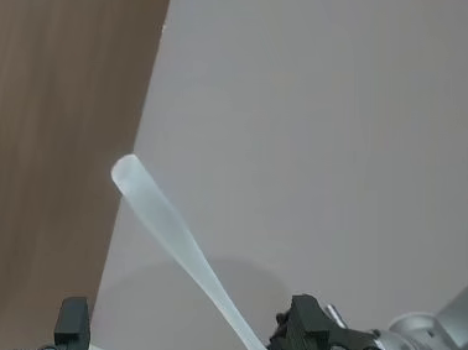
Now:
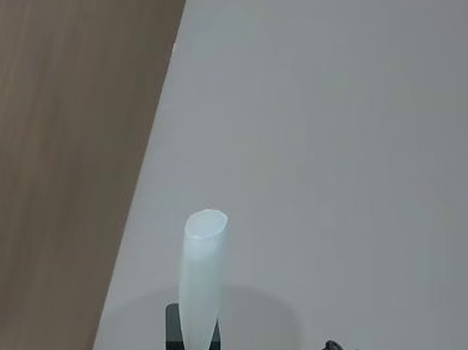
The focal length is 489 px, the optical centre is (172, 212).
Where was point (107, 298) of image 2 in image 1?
[103, 273]
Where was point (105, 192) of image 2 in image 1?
[100, 170]
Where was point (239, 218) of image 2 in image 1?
[229, 193]
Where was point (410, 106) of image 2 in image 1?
[391, 82]
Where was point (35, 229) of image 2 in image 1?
[33, 206]
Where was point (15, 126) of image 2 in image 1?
[12, 108]
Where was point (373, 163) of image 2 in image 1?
[356, 138]
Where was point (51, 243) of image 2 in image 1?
[49, 219]
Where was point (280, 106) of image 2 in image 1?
[266, 84]
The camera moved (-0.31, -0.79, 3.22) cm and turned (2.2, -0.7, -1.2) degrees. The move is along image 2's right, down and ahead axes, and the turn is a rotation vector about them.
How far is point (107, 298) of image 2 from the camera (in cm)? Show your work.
Match in image 1: (103, 273)
Lens distortion: small
Without the rotation = (103, 273) rotated by (-2.2, 0.7, 1.2) degrees = (107, 291)
Disparity in y = 291 - 298 = -7 px, too small to triangulate
Depth ~ 88.7 cm
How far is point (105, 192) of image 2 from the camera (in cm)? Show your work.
Match in image 1: (100, 170)
Lens distortion: small
Without the rotation = (100, 170) rotated by (-2.2, 0.7, 1.2) degrees = (107, 187)
Disparity in y = 187 - 192 = -5 px, too small to triangulate
Depth ~ 77.9 cm
